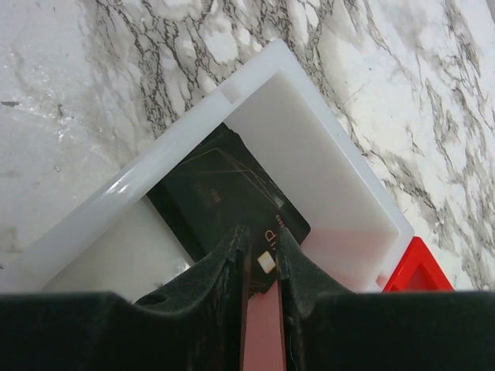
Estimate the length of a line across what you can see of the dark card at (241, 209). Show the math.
True span ~ 6.5 cm
Endpoints: (188, 251), (274, 184)
Span in the image = sqrt((274 - 188)**2 + (251 - 184)**2) = 109 px
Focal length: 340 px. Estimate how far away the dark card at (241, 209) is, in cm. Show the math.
Distance from the camera = focal length * true span / span in the image = 340 * 6.5 / 109 = 20.3 cm
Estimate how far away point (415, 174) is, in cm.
30.5
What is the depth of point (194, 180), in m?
0.184
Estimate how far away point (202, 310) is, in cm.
6.1
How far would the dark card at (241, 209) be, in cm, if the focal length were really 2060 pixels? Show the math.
Distance from the camera = focal length * true span / span in the image = 2060 * 6.5 / 109 = 122.8 cm
